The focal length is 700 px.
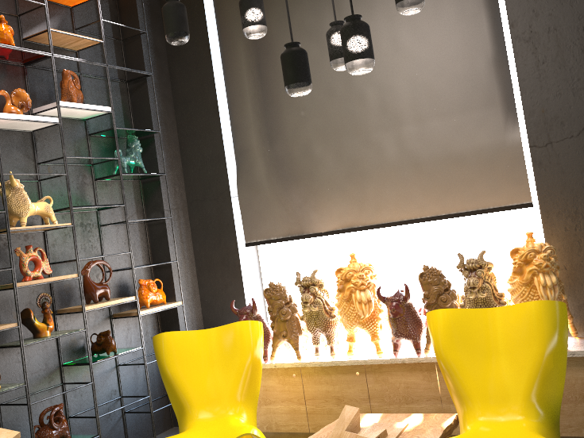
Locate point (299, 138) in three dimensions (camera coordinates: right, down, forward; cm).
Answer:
(6, -60, 517)

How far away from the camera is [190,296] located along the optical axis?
5616 mm

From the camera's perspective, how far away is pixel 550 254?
376 centimetres

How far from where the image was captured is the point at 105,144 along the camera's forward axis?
526cm

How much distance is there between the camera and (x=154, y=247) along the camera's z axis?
218 inches

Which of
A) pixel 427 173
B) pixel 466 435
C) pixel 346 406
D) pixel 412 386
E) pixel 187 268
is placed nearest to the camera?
pixel 466 435

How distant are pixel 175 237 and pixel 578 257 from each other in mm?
2963

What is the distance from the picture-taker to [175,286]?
5480mm

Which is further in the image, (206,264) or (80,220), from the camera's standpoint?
(206,264)

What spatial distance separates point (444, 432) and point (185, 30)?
2.36m

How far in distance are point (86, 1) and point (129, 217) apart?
5.34 ft

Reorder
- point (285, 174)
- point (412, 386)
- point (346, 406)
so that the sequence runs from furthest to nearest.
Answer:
point (285, 174) > point (412, 386) > point (346, 406)

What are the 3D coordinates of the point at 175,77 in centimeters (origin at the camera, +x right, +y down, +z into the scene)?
(-95, -116, 572)

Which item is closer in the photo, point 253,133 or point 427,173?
point 427,173

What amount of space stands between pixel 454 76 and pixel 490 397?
2.24m

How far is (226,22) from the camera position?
17.9ft

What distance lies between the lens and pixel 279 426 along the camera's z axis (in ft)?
15.4

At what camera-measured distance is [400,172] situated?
4820 millimetres

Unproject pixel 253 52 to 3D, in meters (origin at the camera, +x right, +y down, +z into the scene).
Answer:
(-0.30, -1.28, 5.37)

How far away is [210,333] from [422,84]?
2.16 meters

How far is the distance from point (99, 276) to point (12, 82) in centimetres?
147

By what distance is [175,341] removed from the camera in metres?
4.09

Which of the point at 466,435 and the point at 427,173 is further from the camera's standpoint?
the point at 427,173
